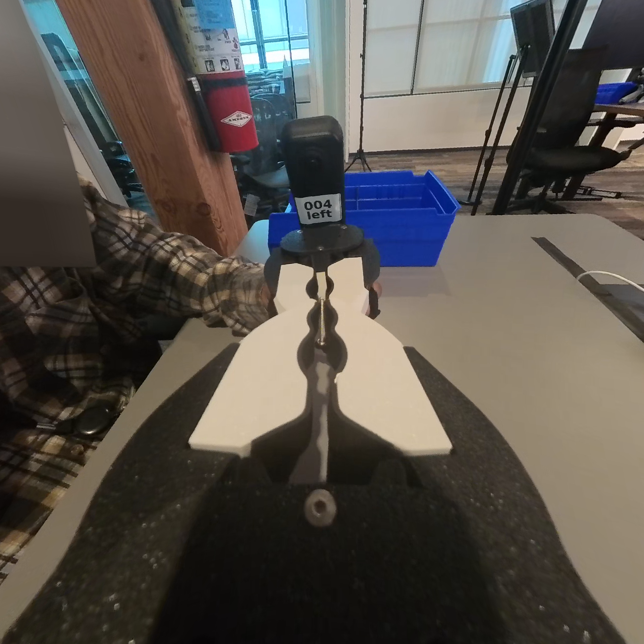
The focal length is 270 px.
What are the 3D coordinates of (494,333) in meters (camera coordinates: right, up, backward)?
(0.219, -0.014, -0.343)

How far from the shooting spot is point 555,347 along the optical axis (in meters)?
0.319

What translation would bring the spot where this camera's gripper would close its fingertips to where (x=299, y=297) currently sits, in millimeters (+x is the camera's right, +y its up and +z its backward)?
(-16, 7, -39)

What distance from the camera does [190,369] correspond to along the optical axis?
327mm

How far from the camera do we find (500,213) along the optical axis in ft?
3.694

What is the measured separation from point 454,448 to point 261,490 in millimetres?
45

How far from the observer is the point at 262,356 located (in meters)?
0.090

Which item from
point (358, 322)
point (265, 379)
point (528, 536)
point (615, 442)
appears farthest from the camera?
point (615, 442)

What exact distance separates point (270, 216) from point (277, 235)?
31 mm

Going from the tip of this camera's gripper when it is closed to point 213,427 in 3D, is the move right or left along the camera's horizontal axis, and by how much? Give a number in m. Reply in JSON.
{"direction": "left", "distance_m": 0.027}

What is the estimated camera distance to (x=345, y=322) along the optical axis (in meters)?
0.107

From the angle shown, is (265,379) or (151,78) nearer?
(265,379)

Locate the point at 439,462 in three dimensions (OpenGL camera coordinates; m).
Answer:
(0.026, -0.032, -0.061)

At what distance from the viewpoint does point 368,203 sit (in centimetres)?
58.0

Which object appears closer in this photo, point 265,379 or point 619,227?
point 265,379

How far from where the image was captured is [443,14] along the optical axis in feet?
11.296

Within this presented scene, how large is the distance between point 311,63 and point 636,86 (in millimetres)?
3440

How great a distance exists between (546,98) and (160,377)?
4.390ft

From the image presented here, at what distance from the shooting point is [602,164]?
1752 mm

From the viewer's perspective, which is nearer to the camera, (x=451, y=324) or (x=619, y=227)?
(x=451, y=324)

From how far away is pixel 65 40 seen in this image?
291.7 centimetres

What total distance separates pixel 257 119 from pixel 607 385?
3.101 metres

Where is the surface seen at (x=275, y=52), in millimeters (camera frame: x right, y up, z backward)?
(-619, 3615, -3629)

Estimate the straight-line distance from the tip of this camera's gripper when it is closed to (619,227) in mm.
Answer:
722

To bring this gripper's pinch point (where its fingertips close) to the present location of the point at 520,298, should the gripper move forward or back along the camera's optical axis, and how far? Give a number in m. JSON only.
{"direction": "forward", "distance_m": 0.246}

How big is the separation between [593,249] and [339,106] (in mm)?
4411

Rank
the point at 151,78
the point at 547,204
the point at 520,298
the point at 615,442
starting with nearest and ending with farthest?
the point at 615,442
the point at 520,298
the point at 151,78
the point at 547,204
